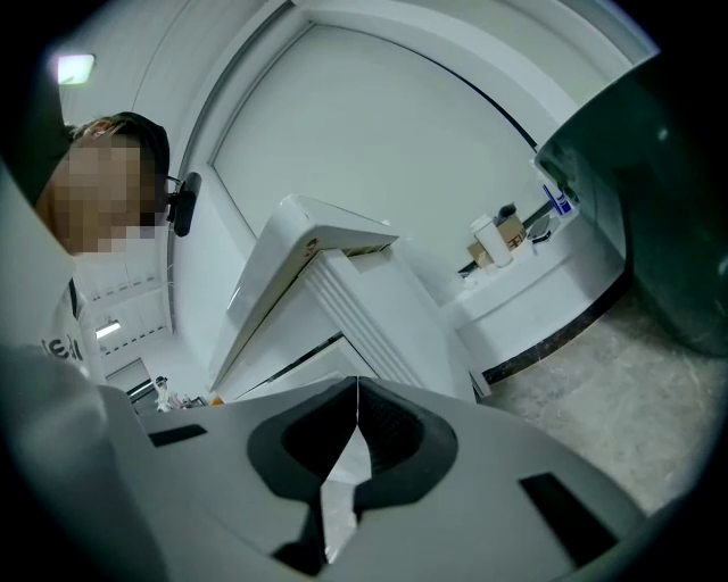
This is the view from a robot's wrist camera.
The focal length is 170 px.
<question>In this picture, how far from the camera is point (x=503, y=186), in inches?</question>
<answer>20.9 inches</answer>
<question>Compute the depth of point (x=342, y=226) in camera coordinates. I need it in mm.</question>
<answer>189 millimeters</answer>
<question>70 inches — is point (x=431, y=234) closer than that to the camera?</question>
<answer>yep</answer>
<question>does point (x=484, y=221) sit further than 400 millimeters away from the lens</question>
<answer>yep</answer>
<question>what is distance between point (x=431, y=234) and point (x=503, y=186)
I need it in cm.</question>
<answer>38.1 centimeters</answer>
